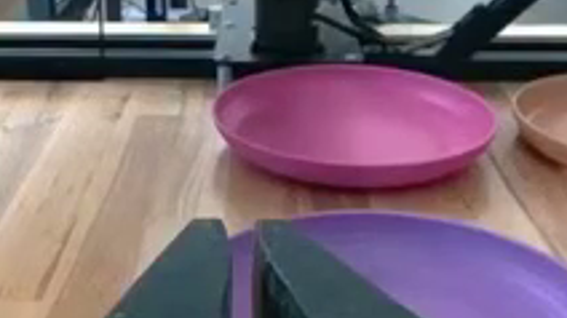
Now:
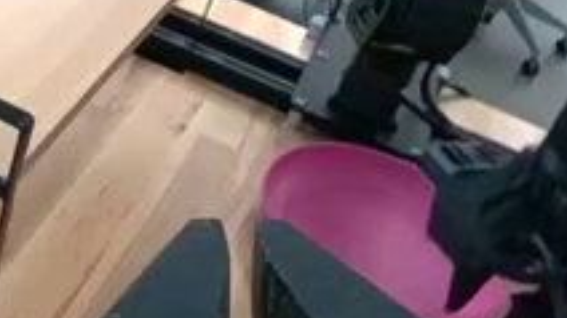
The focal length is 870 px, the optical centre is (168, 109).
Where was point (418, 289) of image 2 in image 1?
[401, 156]
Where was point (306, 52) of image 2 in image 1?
[214, 29]
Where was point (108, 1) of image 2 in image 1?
out of view
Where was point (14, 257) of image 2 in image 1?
out of view
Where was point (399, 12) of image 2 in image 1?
out of view
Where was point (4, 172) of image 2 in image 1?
out of view
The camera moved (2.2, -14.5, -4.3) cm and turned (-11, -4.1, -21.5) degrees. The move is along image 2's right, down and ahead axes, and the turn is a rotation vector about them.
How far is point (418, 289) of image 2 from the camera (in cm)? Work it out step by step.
Same point in image 1: (401, 156)
Lens distortion: small
Corrected for the turn = (401, 156) rotated by (11, 4.1, 21.5) degrees = (464, 87)
Shift in y = 87 - 289 = -202 px
Pixels from centre = 87 - 109 = -22 px
Depth = (focal length * move down - pixels from centre * move ahead) / shift = (870 * (-14.5) - (-22) * (-4.3)) / (-202) = (-12615 - 94.6) / (-202) = -12709.6 / (-202) = 62.9 cm
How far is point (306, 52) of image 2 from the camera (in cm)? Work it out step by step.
Same point in image 1: (214, 29)
Lens distortion: small
Corrected for the turn = (214, 29) rotated by (11, 4.1, 21.5) degrees = (337, -106)
Shift in y = -106 - 52 = -158 px
Pixels from centre = -106 - 109 = -215 px
Depth = (focal length * move down - pixels from centre * move ahead) / shift = (870 * (-14.5) - (-215) * (-4.3)) / (-158) = (-12615 - 924.5) / (-158) = -13539.5 / (-158) = 85.7 cm
